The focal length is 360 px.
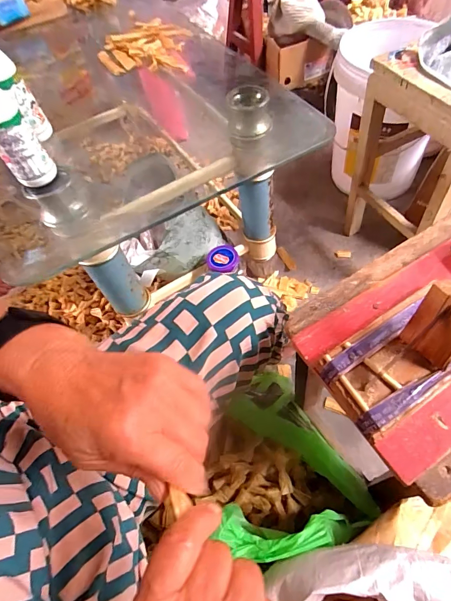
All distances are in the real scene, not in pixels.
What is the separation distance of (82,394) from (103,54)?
0.71m

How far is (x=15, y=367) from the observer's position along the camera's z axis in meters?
0.25

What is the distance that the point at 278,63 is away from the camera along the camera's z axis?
1145mm

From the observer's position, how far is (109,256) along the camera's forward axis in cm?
65.1

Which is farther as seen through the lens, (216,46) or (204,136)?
(204,136)

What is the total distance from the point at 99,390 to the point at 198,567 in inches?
4.65

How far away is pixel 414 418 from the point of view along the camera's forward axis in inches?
11.60

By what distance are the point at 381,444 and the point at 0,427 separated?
1.118 feet

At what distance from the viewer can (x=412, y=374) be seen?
0.30m

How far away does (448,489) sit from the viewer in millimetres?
270

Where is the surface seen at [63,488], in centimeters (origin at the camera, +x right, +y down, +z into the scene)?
(-13.8, 17.0, 32.3)

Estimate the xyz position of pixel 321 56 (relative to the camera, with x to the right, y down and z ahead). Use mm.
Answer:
(307, -723, 1095)

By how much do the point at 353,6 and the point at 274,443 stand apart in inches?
50.37

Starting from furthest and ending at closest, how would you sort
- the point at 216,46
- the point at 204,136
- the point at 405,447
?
the point at 204,136 > the point at 216,46 > the point at 405,447

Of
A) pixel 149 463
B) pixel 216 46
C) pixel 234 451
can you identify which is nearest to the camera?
pixel 149 463

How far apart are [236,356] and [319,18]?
1.12m

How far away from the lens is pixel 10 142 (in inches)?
19.10

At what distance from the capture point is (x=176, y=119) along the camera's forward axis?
132.4 centimetres

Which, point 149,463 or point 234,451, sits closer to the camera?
point 149,463

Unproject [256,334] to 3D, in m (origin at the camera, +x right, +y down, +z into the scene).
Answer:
(0.041, 0.044, 0.409)

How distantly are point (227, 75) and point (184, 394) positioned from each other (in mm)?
631

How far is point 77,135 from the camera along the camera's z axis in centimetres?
133.4

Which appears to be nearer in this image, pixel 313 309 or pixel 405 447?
pixel 405 447
